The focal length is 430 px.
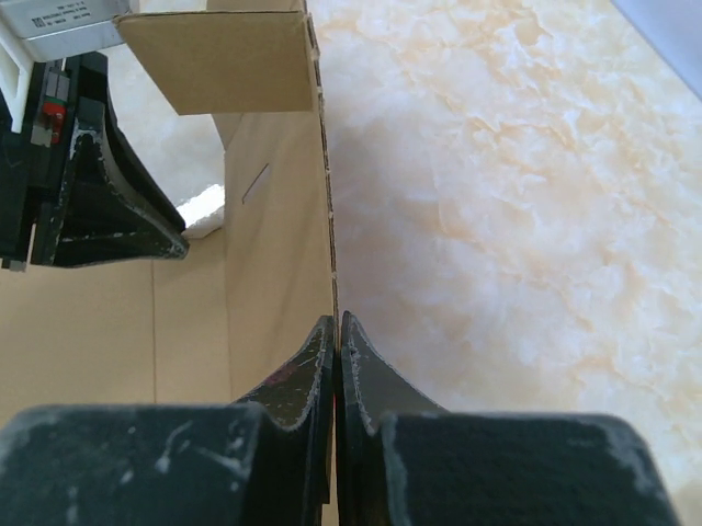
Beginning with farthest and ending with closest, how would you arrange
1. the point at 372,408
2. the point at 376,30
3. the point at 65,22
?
the point at 376,30 > the point at 65,22 > the point at 372,408

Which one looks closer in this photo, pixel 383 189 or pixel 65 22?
pixel 65 22

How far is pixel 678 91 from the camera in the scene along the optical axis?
366mm

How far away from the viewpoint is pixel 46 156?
0.615 ft

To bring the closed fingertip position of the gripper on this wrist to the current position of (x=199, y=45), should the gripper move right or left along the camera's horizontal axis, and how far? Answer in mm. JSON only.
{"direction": "left", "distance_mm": 49}

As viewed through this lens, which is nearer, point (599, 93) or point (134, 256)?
point (134, 256)

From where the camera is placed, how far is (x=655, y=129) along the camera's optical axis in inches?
14.14

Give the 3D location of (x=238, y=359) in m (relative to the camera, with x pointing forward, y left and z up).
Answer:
(0.317, 0.083, -0.069)

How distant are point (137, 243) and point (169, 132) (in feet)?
0.471

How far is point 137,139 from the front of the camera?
35.8 cm

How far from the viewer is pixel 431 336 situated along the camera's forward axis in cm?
32.8

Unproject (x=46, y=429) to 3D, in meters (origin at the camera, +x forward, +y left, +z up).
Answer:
(0.033, 0.023, -0.013)

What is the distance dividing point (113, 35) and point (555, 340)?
33.2 centimetres

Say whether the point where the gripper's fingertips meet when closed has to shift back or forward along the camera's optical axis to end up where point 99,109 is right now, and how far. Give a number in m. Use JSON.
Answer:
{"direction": "forward", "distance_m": 0.047}

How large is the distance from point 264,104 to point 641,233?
31.9 centimetres

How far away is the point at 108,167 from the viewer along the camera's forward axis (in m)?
0.207

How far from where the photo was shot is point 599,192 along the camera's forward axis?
1.146 feet

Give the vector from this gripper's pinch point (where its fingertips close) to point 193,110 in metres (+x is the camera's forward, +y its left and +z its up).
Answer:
(0.032, 0.063, 0.086)

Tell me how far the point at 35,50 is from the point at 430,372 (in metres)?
0.291

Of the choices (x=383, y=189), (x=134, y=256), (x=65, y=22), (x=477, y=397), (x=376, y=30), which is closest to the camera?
(x=65, y=22)

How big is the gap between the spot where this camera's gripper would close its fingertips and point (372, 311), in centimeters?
18.4

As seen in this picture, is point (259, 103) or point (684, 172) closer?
point (259, 103)

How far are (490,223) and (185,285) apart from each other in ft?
0.809

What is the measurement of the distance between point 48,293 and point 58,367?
59 millimetres

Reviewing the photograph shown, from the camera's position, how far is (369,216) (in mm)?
345

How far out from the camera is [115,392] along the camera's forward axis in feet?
1.052

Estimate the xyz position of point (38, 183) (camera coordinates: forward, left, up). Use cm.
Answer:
(19.2, 14.1, 3.8)
